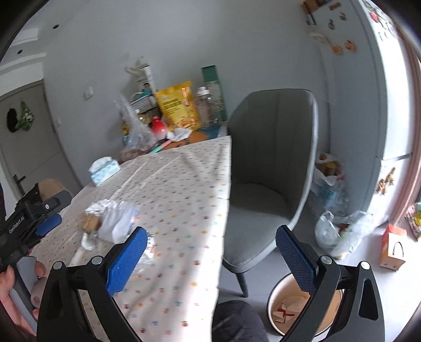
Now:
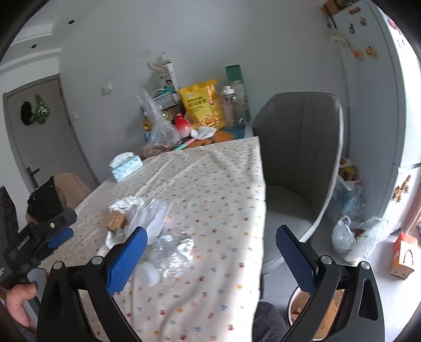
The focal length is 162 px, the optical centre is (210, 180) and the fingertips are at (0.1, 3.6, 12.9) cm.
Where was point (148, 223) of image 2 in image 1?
[115, 223]
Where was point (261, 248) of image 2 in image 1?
[221, 246]
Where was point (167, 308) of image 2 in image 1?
[130, 302]
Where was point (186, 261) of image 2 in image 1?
[147, 259]
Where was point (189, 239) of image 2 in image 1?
[149, 238]
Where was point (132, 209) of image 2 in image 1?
[105, 211]
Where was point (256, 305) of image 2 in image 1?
[215, 302]
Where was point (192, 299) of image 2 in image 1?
[151, 294]
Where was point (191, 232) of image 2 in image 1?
[154, 231]
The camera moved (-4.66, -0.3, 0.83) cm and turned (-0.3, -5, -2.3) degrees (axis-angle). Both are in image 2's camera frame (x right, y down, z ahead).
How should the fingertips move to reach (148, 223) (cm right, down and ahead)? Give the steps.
Same point in image 1: (115, 223)
Lens distortion: too large to triangulate
Estimated depth: about 26.4 cm
Right of the camera: about -10.9 cm
Down from the camera: about 7.5 cm
From the fingertips = (right, down, depth) - fingertips = (-10.9, 7.5, 26.4) - (0.1, 3.6, 12.9) = (-11.0, 3.9, 13.5) cm
Would the fingertips close on that exact spot? no
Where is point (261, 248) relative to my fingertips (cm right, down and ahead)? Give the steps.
Same point in image 1: (221, 246)
Lens distortion: too large to triangulate
Estimated depth: about 22.5 cm
Right of the camera: about 7.8 cm
Down from the camera: about 10.5 cm
From the fingertips = (right, down, depth) - fingertips = (7.8, 10.5, 22.5) - (0.1, 3.6, 12.9) = (7.7, 6.9, 9.6) cm
Would the fingertips close on that exact spot? no
